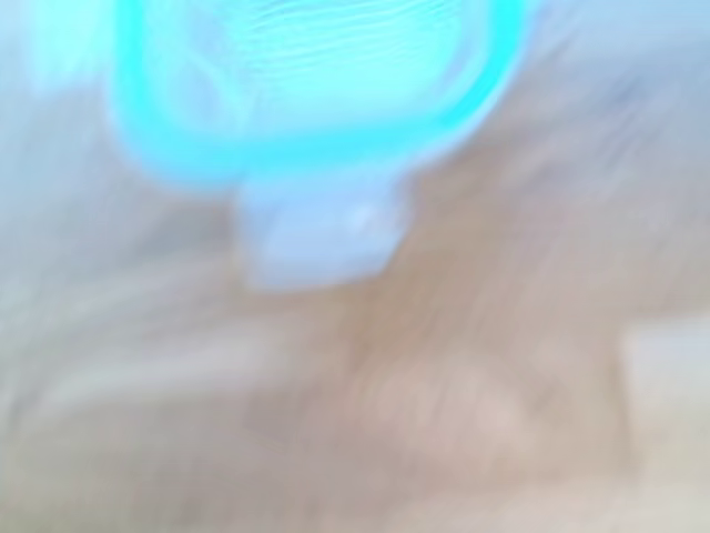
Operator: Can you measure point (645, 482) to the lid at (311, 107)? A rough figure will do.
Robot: From point (645, 482) to the lid at (311, 107) it is 0.19 meters.
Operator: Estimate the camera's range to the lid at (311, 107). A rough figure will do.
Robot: The depth of the lid at (311, 107) is 0.27 meters.
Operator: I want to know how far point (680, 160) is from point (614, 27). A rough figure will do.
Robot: The distance of point (680, 160) from point (614, 27) is about 0.06 meters.
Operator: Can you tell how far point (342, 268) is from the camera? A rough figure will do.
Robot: Point (342, 268) sits 0.26 meters from the camera.
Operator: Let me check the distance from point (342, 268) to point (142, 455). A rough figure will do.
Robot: As the crow flies, point (342, 268) to point (142, 455) is 0.11 meters.
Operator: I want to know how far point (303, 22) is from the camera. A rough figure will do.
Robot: The camera is separated from point (303, 22) by 0.27 meters.
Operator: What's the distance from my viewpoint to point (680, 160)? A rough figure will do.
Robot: Point (680, 160) is at a depth of 0.25 meters.
